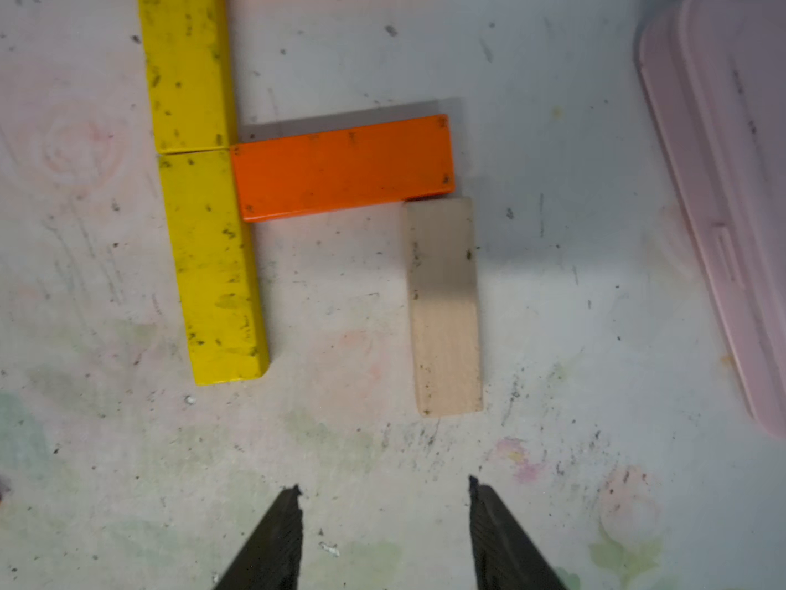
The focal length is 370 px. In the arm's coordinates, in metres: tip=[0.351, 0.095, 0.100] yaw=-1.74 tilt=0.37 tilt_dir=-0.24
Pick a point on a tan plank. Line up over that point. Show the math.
Tan plank: pixel (436, 221)
Spot straight below the gripper: (373, 385)
Error right in the picture ~ 0.027 m
Error up in the picture ~ 0.070 m
Picture right, in the arm's axes = (cos(yaw), sin(yaw)) = (cos(-1.74), sin(-1.74)) = (-0.168, -0.986)
Picture up, in the arm's axes = (-sin(yaw), cos(yaw)) = (0.986, -0.168)
Move = error right * picture right + error up * picture up = 0.027 * (-0.168, -0.986) + 0.070 * (0.986, -0.168) = (0.064, -0.038) m
Goal = tip + move = (0.351, 0.095) + (0.064, -0.038) = (0.415, 0.057) m
Distance to move = sqrt(0.064**2 + (-0.038)**2) = 0.074 m
Lined up already (within 0.02 m)? 0.074 >= 0.02, so no
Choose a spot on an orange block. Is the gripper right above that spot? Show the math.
Orange block: pixel (318, 173)
Spot straight below the gripper: (373, 385)
Error right in the picture ~ -0.022 m
Error up in the picture ~ 0.089 m
Picture right, in the arm's axes = (cos(yaw), sin(yaw)) = (cos(-1.74), sin(-1.74)) = (-0.168, -0.986)
Picture up, in the arm's axes = (-sin(yaw), cos(yaw)) = (0.986, -0.168)
Move = error right * picture right + error up * picture up = -0.022 * (-0.168, -0.986) + 0.089 * (0.986, -0.168) = (0.091, 0.007) m
Goal = tip + move = (0.351, 0.095) + (0.091, 0.007) = (0.442, 0.102) m
Distance to move = sqrt(0.091**2 + 0.007**2) = 0.091 m
Lined up (within 0.02 m)? 0.091 >= 0.02, so no
